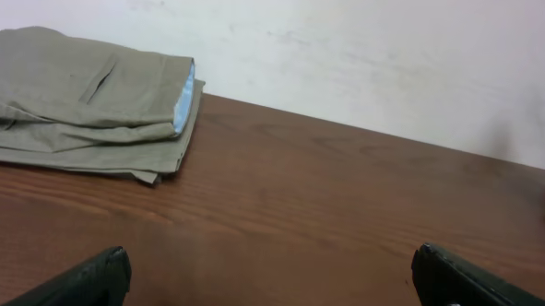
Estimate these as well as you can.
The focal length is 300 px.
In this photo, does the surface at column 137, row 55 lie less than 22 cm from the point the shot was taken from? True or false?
false
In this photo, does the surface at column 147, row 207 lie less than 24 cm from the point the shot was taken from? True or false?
false
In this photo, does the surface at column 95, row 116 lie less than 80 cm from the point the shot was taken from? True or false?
true
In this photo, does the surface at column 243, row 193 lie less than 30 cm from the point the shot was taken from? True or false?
false
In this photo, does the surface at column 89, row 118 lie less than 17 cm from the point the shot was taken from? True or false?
false
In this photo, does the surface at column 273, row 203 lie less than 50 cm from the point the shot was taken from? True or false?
true
